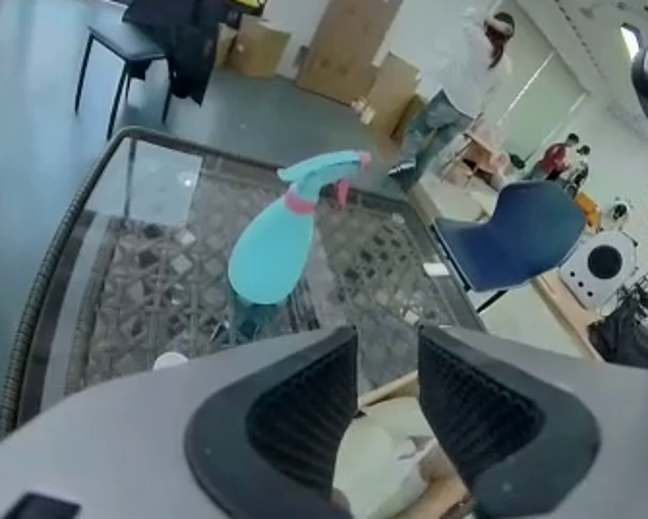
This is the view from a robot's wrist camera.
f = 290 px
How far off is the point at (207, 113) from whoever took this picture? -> 162.5 centimeters
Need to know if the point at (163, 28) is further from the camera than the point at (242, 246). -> yes
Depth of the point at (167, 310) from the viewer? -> 31.7 centimeters
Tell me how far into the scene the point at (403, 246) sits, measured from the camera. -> 57.3 centimeters
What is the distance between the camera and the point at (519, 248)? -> 112.9 centimeters
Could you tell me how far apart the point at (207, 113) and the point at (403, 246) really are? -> 161.2 centimeters
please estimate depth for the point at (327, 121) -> 235.3 centimeters
